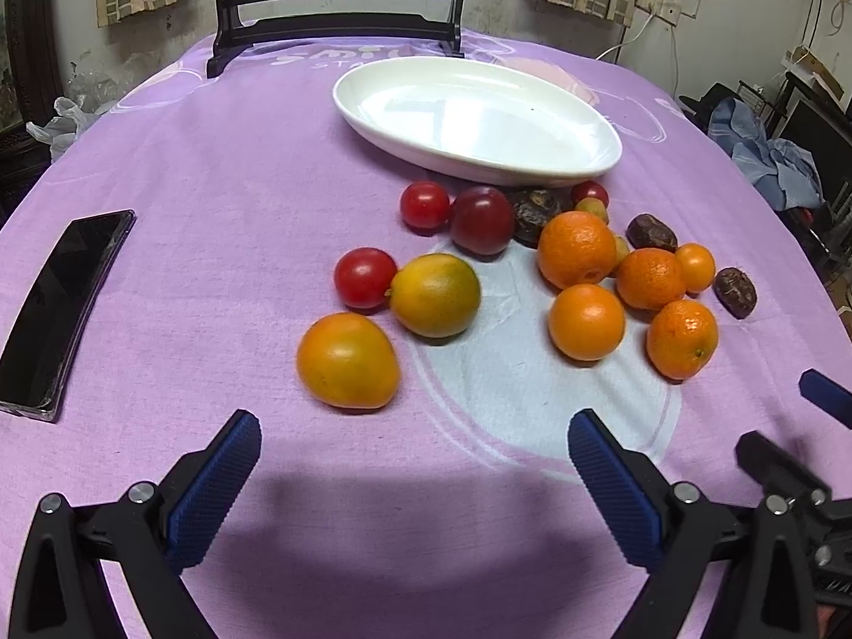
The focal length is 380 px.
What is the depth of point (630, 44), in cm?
85.9
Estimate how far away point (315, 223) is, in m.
0.216
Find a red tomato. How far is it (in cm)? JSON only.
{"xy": [365, 278], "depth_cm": 16.7}
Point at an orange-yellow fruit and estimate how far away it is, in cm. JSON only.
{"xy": [348, 361], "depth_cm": 13.3}
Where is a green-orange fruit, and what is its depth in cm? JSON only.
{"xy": [435, 294], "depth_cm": 15.6}
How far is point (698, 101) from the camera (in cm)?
96.5
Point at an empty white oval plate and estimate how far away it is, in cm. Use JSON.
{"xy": [480, 119], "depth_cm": 31.3}
